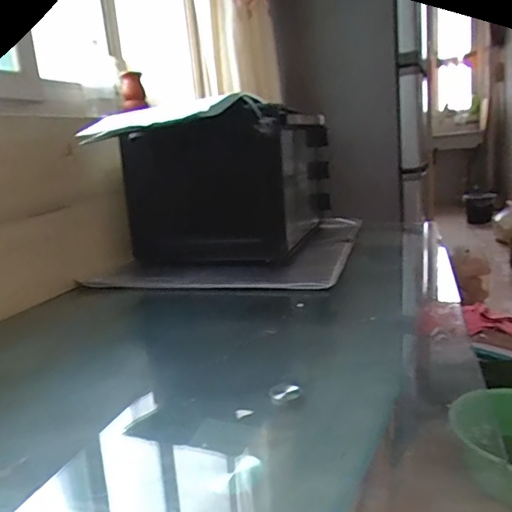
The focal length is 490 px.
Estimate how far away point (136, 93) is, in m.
1.13
